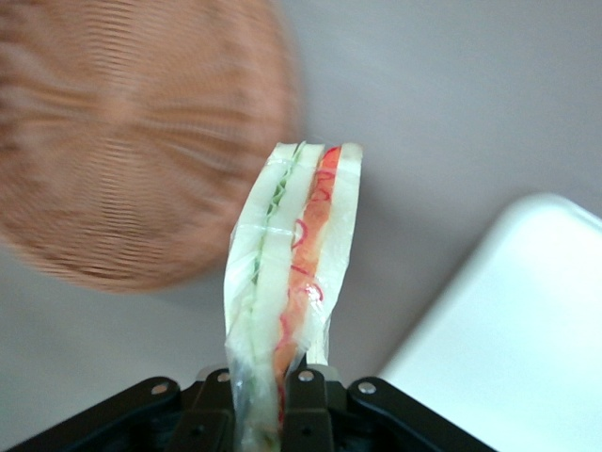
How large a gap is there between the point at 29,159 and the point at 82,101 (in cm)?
7.5

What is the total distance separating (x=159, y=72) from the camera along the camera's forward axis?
0.290 m

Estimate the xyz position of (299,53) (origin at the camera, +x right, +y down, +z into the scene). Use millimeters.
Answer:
(-3, -138, 282)

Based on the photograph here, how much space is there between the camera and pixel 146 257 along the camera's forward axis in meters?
0.315

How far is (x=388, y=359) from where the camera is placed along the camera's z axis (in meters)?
0.347

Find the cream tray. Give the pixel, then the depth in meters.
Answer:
(517, 349), 0.324 meters

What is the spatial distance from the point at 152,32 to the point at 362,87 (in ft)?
0.553

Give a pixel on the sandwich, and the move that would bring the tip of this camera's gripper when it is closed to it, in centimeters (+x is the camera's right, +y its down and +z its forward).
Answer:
(293, 283), offset (0.9, -3.3, -2.8)

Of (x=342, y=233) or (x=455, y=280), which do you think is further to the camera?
(x=455, y=280)

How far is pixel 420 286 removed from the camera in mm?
322

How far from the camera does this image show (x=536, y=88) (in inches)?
10.51

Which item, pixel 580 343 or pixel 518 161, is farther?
pixel 580 343

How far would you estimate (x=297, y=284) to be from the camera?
135 millimetres

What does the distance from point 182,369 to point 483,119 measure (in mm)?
370

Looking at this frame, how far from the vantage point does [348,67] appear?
0.280 meters

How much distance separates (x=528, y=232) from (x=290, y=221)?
23.5 cm

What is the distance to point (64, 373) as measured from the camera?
1.346ft

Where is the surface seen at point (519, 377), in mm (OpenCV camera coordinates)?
(197, 133, 331)

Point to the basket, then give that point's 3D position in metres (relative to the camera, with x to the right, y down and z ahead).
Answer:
(133, 141), at (-0.145, -0.076, 0.308)

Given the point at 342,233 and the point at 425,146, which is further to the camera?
the point at 425,146
